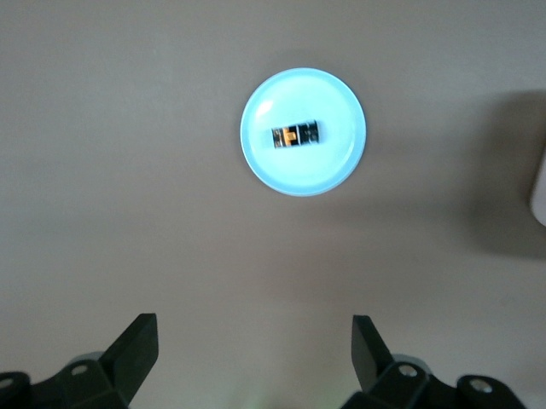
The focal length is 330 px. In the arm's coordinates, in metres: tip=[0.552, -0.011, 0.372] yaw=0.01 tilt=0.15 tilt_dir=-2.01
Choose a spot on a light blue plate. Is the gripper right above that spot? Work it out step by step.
Light blue plate: pixel (299, 95)
Where the gripper would land: (284, 193)
Offset right in the image ≈ 0.022 m
Offset up in the image ≈ 0.149 m
Image right, in the arm's axes = (cos(yaw), sin(yaw)) = (cos(0.01), sin(0.01)) = (1.000, 0.010)
Image up, in the arm's axes = (-sin(yaw), cos(yaw)) = (-0.010, 1.000)
Move = offset right × image right + offset up × image up = 0.022 × (1.000, 0.010) + 0.149 × (-0.010, 1.000) = (0.021, 0.149) m
Goal = tip + move = (0.552, -0.011) + (0.021, 0.149) = (0.573, 0.138) m
Distance to move = √(0.021² + 0.149²) = 0.150 m
Lined up (within 0.02 m)? 0.150 ≥ 0.02, so no
